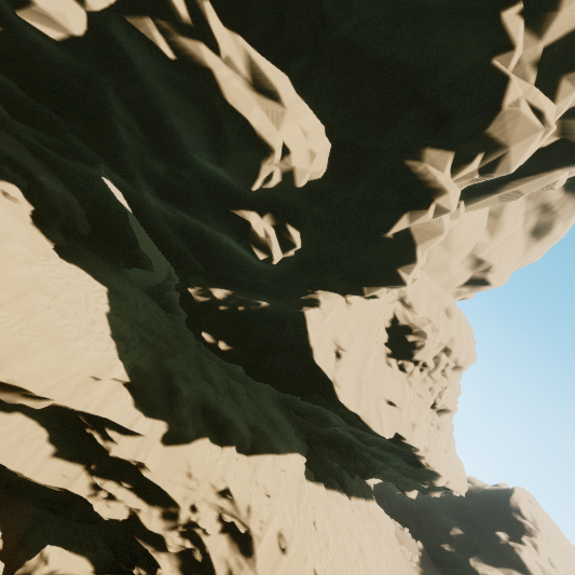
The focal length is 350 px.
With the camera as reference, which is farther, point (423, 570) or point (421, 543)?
point (421, 543)

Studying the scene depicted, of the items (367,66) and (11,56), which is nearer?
(11,56)

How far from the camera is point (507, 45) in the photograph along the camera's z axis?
1147 cm

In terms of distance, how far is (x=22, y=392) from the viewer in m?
9.73

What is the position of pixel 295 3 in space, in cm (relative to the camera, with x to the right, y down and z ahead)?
(25, -906, 1117)

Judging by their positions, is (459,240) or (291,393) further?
(459,240)

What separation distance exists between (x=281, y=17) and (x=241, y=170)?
16.0 feet

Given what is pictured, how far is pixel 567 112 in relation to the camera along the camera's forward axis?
13977 millimetres

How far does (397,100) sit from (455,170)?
12.9 ft

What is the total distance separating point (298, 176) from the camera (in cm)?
1265

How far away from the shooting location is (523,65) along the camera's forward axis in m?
12.1

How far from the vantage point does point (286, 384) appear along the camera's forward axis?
539 inches

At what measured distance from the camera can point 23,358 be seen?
32.1 ft

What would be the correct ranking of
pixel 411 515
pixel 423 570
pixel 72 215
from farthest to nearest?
pixel 411 515 > pixel 423 570 > pixel 72 215

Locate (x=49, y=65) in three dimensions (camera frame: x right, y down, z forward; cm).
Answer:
(-774, -722, 1145)

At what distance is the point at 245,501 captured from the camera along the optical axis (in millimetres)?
13852

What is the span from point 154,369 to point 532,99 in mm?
17806

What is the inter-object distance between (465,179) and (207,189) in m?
11.1

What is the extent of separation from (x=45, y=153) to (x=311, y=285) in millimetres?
13938

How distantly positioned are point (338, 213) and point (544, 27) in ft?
29.9

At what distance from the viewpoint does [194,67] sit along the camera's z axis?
33.8 ft

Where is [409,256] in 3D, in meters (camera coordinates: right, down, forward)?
(5.69, -1.44, 16.02)

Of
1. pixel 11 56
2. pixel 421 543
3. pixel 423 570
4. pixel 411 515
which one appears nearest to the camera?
pixel 11 56
